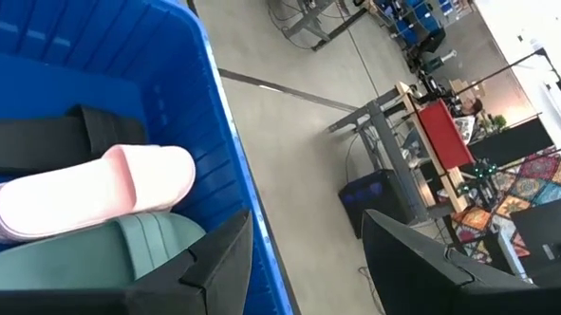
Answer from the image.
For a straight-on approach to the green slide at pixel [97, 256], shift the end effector 22.5 centimetres to the left and 16.2 centimetres down.
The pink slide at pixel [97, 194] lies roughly 35.9 centimetres from the fingertips.
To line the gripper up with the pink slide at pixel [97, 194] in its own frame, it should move 24.1 centimetres to the left and 10.6 centimetres down.
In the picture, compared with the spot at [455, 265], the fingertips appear higher.
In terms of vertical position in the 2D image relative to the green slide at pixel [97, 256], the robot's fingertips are further up.
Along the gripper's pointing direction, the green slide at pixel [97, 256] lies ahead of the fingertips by 19.6 centimetres.
